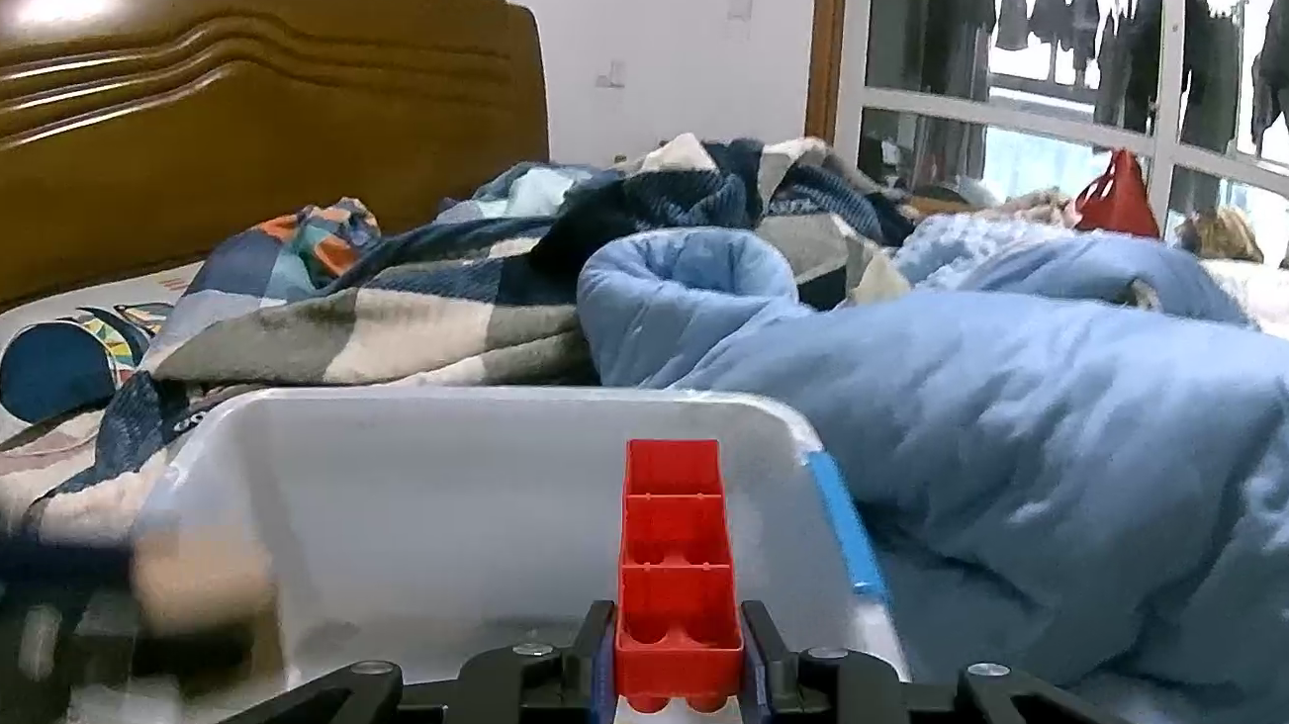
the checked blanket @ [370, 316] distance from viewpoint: 61.1 cm
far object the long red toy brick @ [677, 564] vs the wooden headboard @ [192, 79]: the wooden headboard
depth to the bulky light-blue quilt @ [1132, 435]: 27.1 cm
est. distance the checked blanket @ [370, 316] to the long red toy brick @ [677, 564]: 55.5 cm
